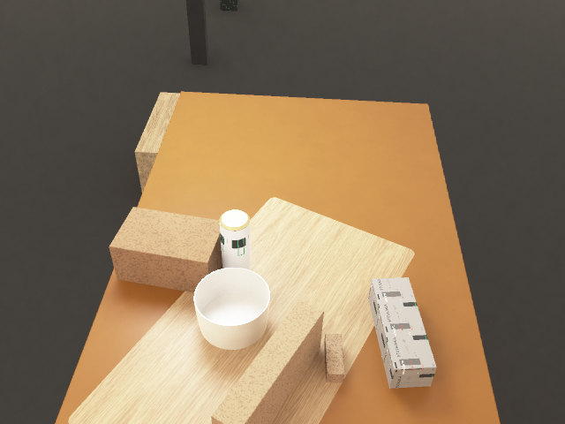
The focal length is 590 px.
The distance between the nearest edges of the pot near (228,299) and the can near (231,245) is 2.9 centimeters.
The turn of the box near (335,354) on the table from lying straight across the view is 89°.
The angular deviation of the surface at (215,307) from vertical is 90°.
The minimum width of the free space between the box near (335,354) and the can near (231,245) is 19.6 centimeters.
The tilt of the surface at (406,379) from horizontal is 90°.
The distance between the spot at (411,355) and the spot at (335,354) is 11.9 centimeters.
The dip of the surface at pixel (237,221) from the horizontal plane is 0°.
